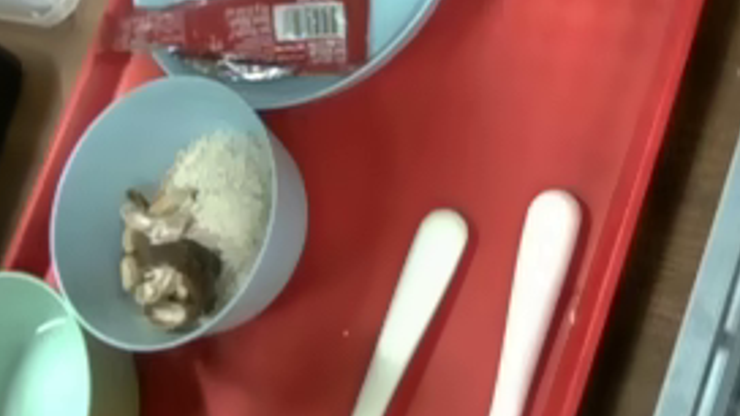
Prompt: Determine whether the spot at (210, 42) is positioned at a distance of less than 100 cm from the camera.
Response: yes

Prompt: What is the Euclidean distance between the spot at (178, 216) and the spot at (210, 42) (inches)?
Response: 3.2 in

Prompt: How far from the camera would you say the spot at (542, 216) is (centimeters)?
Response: 34.5 cm

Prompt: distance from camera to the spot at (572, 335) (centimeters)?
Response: 33.3 cm

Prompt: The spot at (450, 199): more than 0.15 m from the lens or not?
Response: yes

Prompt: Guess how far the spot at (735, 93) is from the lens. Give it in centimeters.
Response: 32.7 cm

